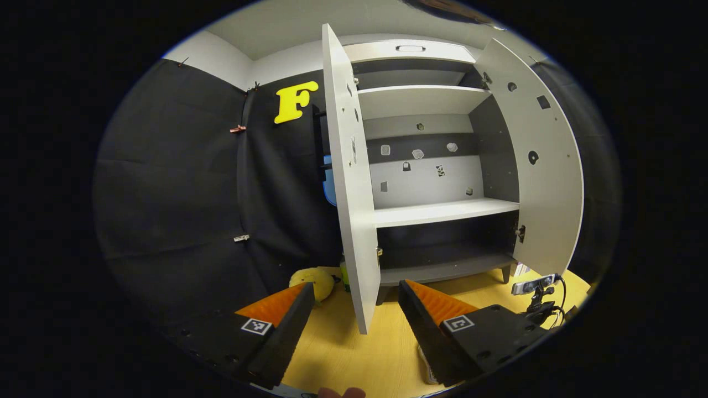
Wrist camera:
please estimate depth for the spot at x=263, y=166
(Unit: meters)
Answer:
I'd say 0.874 m.
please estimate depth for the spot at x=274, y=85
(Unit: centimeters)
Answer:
Roughly 87.7 cm from the viewpoint.
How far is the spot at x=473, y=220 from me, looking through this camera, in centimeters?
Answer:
Estimated at 65.3 cm.
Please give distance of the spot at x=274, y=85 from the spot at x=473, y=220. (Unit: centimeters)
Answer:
About 148.9 cm apart.
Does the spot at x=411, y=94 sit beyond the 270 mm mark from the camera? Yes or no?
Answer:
Yes.
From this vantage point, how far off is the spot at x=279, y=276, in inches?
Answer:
Close to 35.3 in.
